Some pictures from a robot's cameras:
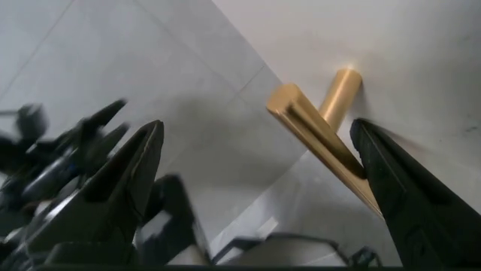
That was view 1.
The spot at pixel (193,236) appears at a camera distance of four hundred seventy-eight millimetres.
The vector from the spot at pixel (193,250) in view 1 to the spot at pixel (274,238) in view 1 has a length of three hundred seventy-six millimetres.
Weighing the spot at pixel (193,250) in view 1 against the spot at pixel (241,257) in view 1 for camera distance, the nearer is the spot at pixel (193,250) in view 1.
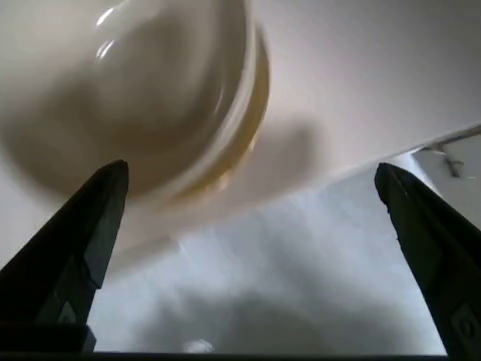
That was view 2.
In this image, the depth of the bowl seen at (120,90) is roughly one hundred ninety-eight millimetres.
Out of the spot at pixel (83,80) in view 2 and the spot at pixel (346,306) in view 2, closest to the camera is the spot at pixel (83,80) in view 2.
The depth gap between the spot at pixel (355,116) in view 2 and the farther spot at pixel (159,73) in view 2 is twenty-eight millimetres.
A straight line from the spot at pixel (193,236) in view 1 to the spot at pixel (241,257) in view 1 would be three hundred thirty-five millimetres long.
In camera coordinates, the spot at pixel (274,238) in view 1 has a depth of seven hundred sixty-three millimetres.
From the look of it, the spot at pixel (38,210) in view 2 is two hundred seventeen millimetres from the camera.
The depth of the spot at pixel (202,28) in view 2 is one hundred eighty-three millimetres.
